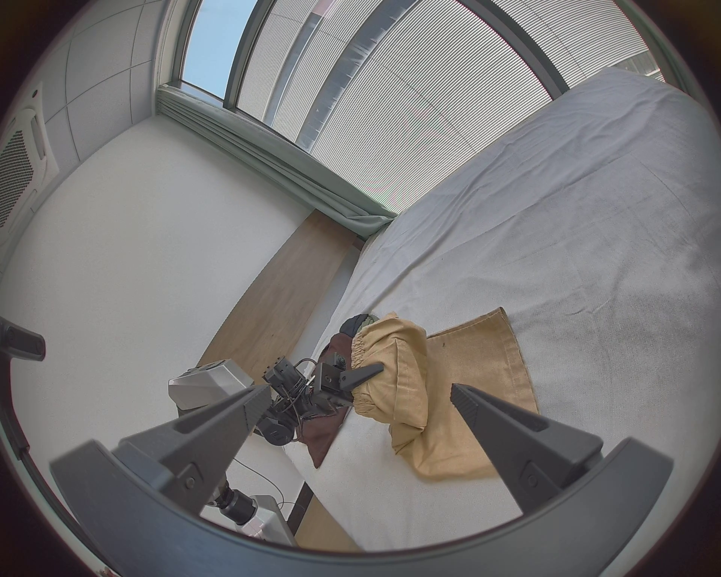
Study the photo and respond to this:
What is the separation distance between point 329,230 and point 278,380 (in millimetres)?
1284

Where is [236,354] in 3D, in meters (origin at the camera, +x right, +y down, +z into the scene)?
(-0.623, 0.329, 0.854)

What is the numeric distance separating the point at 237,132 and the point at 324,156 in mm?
687

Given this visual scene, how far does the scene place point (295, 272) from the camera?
117.8 centimetres

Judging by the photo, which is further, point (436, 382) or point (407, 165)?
point (407, 165)

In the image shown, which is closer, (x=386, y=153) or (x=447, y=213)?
(x=447, y=213)

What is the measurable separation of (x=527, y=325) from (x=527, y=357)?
55 mm

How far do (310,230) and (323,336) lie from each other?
0.763 metres

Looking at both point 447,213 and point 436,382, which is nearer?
point 436,382

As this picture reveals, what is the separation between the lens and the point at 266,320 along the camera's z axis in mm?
991

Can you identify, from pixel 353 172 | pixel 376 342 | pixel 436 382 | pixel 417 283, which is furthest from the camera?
pixel 353 172

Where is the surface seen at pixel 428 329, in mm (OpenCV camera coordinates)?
(167, 98, 452)

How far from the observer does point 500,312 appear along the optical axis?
0.292m

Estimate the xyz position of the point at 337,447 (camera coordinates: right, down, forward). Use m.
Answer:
(-0.061, 0.430, 0.434)

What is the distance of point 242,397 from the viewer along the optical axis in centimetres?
7.2

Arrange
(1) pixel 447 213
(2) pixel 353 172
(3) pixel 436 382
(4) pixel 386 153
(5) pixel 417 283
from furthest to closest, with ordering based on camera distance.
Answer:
(2) pixel 353 172
(4) pixel 386 153
(1) pixel 447 213
(5) pixel 417 283
(3) pixel 436 382

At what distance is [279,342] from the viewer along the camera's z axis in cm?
98.3

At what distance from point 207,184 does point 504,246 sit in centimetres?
170.7

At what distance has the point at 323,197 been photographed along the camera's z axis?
4.174ft

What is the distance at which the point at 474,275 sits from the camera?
41.9cm

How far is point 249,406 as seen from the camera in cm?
7.2

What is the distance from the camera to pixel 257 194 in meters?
1.252

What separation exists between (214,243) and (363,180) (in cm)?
104.2
